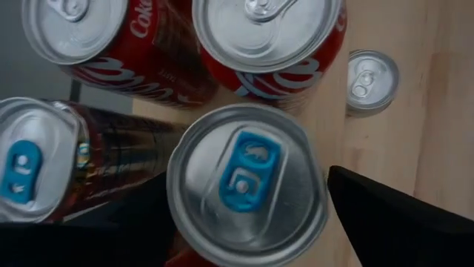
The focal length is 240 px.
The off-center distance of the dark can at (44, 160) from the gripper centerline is 3 in left.
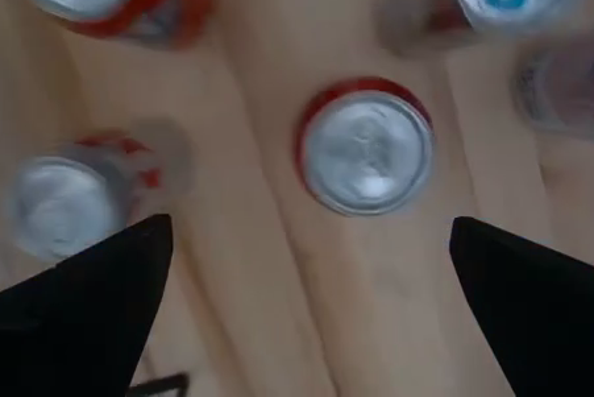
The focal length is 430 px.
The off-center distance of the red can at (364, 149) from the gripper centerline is 1 in right.
